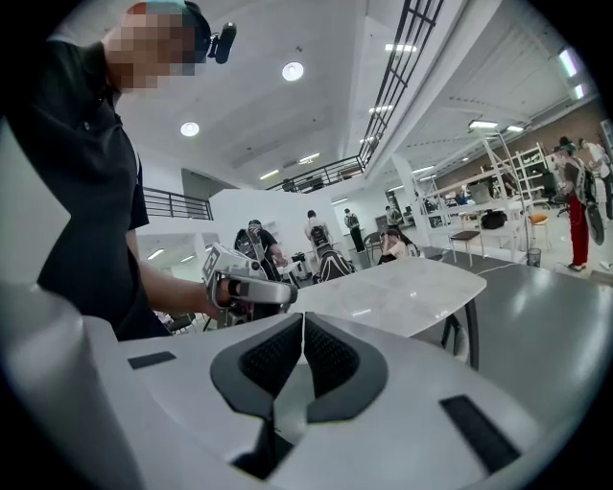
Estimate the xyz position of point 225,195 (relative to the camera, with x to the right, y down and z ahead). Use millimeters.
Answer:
(-2757, -1703, 4418)

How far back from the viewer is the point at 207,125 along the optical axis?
3404 mm

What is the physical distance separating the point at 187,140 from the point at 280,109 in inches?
137.20

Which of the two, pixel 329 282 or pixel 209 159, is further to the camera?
pixel 209 159

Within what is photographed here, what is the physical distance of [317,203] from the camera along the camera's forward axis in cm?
408.8

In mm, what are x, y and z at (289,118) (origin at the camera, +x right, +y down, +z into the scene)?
(-665, -4876, 4468)

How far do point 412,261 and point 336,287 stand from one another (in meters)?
0.495

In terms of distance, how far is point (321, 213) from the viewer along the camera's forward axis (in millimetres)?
4088

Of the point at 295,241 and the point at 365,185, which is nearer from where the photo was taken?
the point at 295,241

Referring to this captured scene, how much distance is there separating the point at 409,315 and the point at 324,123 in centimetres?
733.0

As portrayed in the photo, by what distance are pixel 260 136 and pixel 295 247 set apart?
4897 millimetres

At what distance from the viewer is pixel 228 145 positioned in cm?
477.2

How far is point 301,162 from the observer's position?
26.420 feet

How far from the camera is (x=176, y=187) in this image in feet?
11.927

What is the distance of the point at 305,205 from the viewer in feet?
13.524

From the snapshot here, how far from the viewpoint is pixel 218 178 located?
5510 millimetres

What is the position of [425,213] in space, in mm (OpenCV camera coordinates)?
(2749, -726, 2743)

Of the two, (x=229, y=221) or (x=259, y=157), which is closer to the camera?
(x=229, y=221)

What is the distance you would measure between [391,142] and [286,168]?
6.864m

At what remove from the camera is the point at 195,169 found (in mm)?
4283

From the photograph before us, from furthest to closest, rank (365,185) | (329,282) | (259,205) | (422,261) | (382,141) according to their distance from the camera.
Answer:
(365,185) > (259,205) > (382,141) > (329,282) > (422,261)

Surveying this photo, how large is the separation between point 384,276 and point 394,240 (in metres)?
1.713

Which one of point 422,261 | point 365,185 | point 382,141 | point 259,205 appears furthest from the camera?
point 365,185
